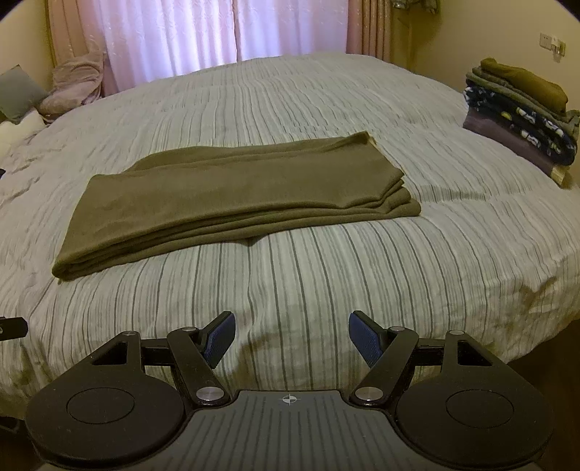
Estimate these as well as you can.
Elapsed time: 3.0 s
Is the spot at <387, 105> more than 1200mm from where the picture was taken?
no
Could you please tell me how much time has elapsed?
The elapsed time is 3.0 s.
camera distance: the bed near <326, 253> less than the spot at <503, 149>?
yes
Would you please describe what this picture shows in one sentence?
A folded olive-brown cloth lies on a bed with a striped cover, with a stack of folded fabrics on the right, curtains behind, and a black gripper at the bottom edge.
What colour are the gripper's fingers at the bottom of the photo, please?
Black with blue tips
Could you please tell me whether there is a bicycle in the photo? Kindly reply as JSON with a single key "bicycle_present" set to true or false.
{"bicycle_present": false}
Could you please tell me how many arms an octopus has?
Eight arms
